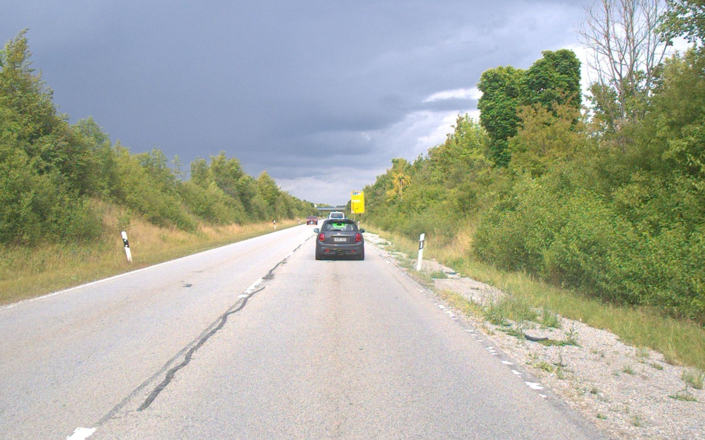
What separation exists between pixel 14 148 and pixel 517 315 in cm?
1738

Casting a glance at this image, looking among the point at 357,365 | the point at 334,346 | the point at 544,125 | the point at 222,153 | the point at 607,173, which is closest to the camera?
the point at 357,365

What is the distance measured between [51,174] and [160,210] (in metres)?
14.1

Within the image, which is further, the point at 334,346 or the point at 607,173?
the point at 607,173

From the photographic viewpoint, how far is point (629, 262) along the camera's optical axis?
12.1m

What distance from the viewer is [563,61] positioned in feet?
103

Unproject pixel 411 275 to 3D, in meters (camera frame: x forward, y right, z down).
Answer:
(17.50, 1.54, 1.39)

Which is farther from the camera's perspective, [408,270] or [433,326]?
[408,270]

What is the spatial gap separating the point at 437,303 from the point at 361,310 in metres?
1.60

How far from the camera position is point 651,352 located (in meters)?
8.09

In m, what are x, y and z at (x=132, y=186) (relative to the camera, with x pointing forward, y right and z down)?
(38.24, -12.75, -1.83)

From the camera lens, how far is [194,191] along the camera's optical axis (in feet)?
172

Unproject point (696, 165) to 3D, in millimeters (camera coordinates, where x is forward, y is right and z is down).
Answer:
(13222, 6824, -1033)

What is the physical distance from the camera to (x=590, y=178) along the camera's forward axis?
1833cm

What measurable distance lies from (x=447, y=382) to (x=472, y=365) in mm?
690

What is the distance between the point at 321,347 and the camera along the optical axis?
775 cm

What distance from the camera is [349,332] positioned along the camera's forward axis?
881cm

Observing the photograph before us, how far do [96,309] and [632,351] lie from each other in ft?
26.3

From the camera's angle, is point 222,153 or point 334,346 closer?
point 334,346

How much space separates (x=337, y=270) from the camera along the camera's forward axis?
736 inches

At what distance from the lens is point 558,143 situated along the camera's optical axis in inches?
1017

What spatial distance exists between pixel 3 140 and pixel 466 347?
1864 centimetres

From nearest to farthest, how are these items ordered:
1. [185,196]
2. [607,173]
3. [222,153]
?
[607,173], [185,196], [222,153]
